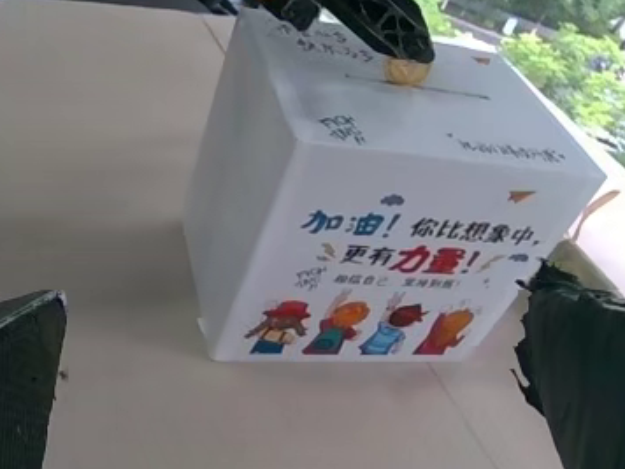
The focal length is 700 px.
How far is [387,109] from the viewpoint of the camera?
14.68 inches

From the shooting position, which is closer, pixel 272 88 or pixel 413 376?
pixel 272 88

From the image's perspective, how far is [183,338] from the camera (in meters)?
0.394

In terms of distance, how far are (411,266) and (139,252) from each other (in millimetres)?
171

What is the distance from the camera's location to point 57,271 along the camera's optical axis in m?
0.393

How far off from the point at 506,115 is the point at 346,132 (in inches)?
4.61

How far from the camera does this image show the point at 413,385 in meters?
0.436

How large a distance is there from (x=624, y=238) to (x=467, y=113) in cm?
33.4

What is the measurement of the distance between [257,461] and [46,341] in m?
0.278

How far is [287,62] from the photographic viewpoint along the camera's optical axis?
1.221ft

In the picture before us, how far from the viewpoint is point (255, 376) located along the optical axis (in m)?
0.391

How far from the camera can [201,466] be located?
1.088ft

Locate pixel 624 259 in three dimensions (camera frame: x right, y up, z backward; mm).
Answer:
(270, -21, -631)

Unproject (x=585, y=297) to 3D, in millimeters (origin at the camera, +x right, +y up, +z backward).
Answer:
(36, -8, -95)

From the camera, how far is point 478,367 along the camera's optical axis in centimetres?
47.1

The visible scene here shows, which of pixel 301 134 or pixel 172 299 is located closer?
pixel 301 134

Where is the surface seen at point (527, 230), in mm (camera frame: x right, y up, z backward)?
(123, 3, -412)

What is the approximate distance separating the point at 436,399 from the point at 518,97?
0.630 feet

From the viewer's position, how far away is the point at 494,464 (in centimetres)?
41.0

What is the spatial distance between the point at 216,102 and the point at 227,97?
0.018m
